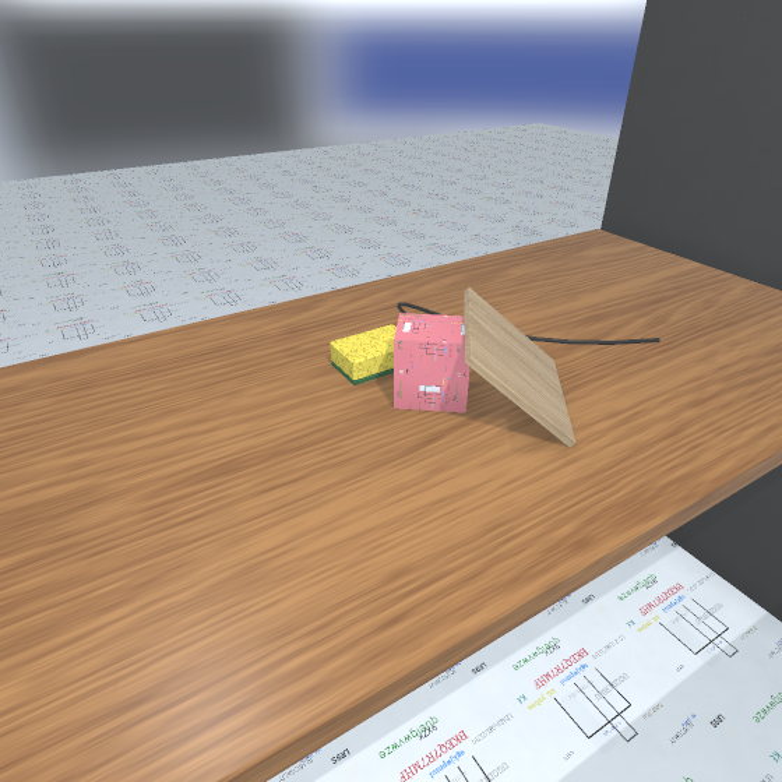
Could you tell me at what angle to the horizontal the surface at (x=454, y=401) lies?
90 deg

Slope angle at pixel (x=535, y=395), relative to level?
40 deg

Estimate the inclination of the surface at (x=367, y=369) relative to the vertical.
1 deg

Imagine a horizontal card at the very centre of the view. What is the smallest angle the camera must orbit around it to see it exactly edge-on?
33 deg

